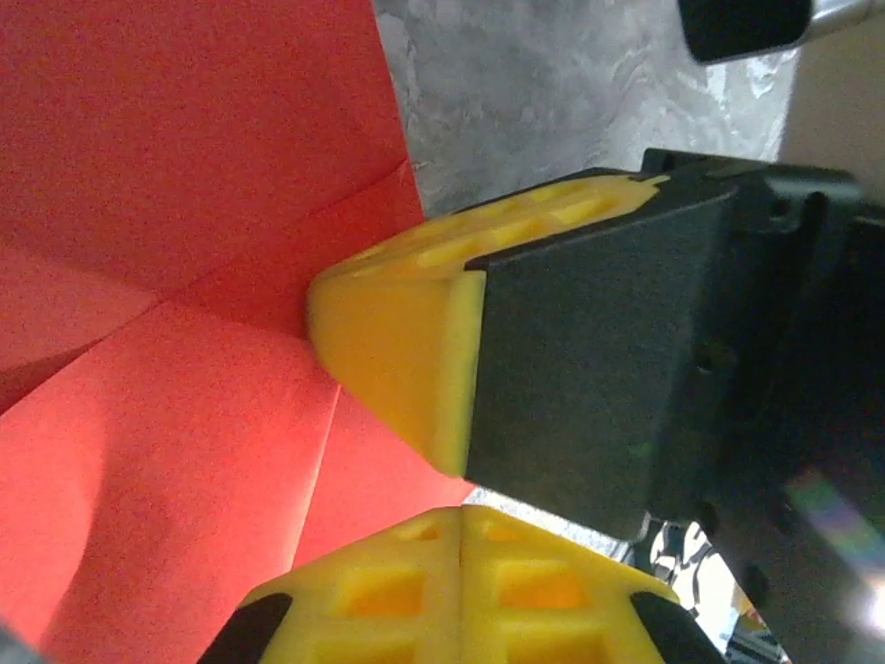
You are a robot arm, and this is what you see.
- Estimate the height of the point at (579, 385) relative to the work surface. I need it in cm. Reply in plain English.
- The point at (579, 385) is 5.2 cm above the work surface.
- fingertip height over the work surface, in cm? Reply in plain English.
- The tool tip's height over the work surface is 3.8 cm.
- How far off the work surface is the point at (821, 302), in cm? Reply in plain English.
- Relative to the work surface, the height of the point at (821, 302) is 7.7 cm.
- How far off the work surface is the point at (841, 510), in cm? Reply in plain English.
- Measured up from the work surface, the point at (841, 510) is at 8.7 cm.
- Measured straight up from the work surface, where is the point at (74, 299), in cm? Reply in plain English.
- Relative to the work surface, the height of the point at (74, 299) is 0.0 cm.
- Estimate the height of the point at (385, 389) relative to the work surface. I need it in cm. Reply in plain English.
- Measured up from the work surface, the point at (385, 389) is at 2.4 cm.
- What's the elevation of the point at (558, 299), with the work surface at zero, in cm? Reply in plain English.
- Relative to the work surface, the height of the point at (558, 299) is 5.0 cm.
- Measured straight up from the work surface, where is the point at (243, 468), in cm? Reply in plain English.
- Relative to the work surface, the height of the point at (243, 468) is 0.0 cm.
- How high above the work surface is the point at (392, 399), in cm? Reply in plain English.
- Measured up from the work surface, the point at (392, 399) is at 2.6 cm.
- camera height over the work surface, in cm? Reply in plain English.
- The camera is 8.7 cm above the work surface.
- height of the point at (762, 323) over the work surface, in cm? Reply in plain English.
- The point at (762, 323) is 7.0 cm above the work surface.
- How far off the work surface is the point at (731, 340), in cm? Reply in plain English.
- Measured up from the work surface, the point at (731, 340) is at 6.7 cm.
